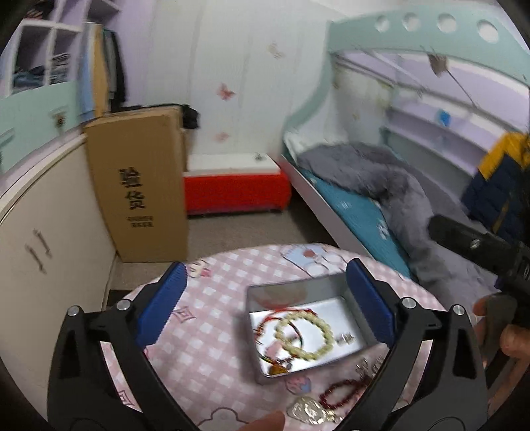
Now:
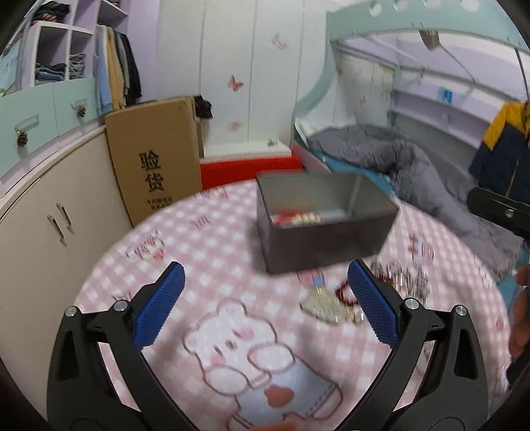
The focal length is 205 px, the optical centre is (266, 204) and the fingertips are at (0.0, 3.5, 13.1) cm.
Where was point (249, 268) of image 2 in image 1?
[237, 376]
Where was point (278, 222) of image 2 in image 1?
[266, 317]
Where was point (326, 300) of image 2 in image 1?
[310, 406]
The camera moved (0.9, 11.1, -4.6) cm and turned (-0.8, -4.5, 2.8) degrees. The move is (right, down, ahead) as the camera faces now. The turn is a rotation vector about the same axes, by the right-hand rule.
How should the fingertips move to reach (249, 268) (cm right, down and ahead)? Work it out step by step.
Same point in image 1: (237, 376)
Lens distortion: too large to triangulate
Depth by eye ≈ 20.5 cm
Right of the camera ≈ -1.8 cm
Down from the camera ≈ 6.6 cm
Offset = (right, down, depth) − fingertips = (-1.8, 6.6, 20.5) − (0.0, 3.5, 13.1) = (-1.8, 3.1, 7.4) cm
Between the fingers? no
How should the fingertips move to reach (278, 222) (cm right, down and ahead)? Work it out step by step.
Same point in image 1: (266, 317)
Lens distortion: too large to triangulate
Depth by eye ≈ 25.7 cm
Right of the camera = (x − centre x) × depth / focal length = (278 − 266) × 25.7 / 205 = 1.5 cm
Down from the camera = (y − centre y) × depth / focal length = (222 − 204) × 25.7 / 205 = 2.3 cm
Offset = (right, down, depth) − fingertips = (1.5, 2.3, 25.7) − (0.0, 3.5, 13.1) = (1.5, -1.2, 12.6) cm
Between the fingers? no
